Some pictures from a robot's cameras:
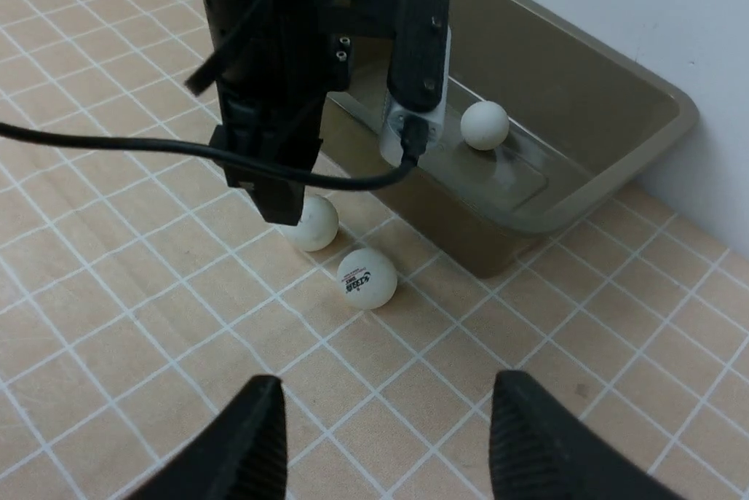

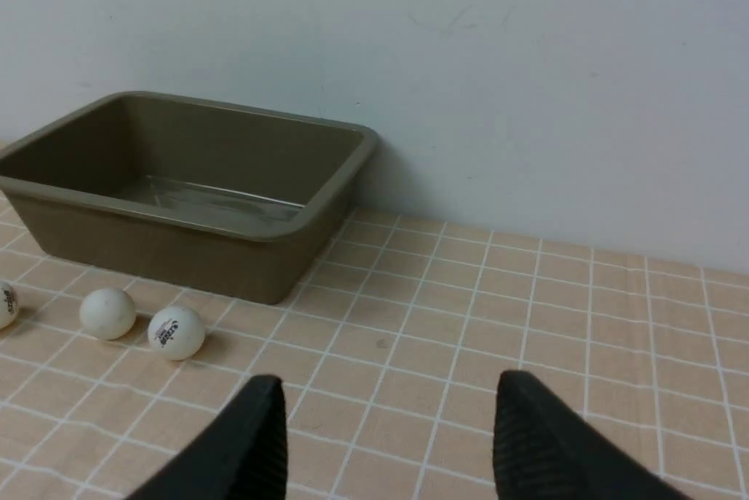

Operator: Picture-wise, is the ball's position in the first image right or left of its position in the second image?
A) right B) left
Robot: A)
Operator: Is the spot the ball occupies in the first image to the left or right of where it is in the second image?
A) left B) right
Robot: B)
